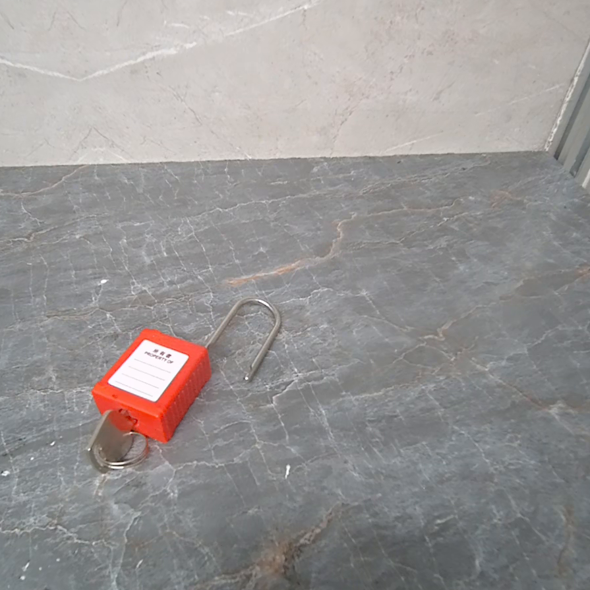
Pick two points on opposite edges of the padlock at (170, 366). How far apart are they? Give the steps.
Real size ≈ 4.5 cm
Opposite edges: (143, 329), (194, 399)
Size in pixels = √((194 − 143)² + (399 − 329)²) = 87 px
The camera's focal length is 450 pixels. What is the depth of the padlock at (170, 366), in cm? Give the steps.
Distance = focal length × real size / size in pixels = 450 × 4.5 / 87 = 23.3 cm
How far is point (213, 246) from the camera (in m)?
0.318
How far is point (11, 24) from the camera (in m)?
0.349
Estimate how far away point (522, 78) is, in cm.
38.8
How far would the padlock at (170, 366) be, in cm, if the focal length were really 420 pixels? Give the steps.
Distance = focal length × real size / size in pixels = 420 × 4.5 / 87 = 21.7 cm
